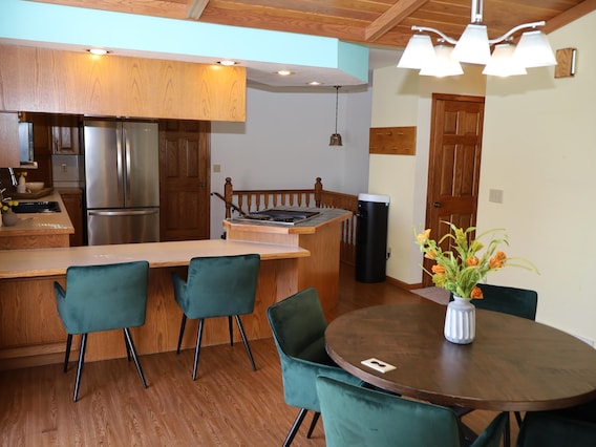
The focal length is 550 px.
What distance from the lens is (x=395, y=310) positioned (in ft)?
9.18

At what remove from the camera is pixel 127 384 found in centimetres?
353

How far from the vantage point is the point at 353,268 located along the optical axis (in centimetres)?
692

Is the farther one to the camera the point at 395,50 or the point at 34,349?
the point at 395,50

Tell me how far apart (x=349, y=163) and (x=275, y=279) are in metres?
4.55

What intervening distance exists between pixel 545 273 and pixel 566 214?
50cm

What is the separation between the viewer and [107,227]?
6.85 m

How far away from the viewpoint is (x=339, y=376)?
236 cm

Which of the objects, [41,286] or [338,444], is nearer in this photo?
[338,444]

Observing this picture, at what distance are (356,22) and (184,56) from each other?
1.27 m

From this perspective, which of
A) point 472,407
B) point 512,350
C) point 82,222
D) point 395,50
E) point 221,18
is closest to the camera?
point 472,407

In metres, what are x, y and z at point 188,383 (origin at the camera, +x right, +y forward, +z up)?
(-0.72, 3.57, -1.04)

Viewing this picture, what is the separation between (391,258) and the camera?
6.32m

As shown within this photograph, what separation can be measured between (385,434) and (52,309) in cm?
280

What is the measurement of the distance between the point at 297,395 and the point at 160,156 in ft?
18.7

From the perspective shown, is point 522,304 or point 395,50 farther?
point 395,50

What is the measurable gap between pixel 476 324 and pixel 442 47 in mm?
1302

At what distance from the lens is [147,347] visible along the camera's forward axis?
13.2ft

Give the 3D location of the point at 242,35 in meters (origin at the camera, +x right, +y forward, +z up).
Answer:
(-0.37, 3.71, 1.28)

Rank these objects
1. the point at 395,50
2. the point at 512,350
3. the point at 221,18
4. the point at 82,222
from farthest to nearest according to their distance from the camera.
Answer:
the point at 82,222
the point at 395,50
the point at 221,18
the point at 512,350

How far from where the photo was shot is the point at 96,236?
6.82 meters

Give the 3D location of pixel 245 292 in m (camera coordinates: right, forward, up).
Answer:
(-0.35, 3.60, -0.45)

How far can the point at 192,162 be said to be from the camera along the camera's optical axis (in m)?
7.72
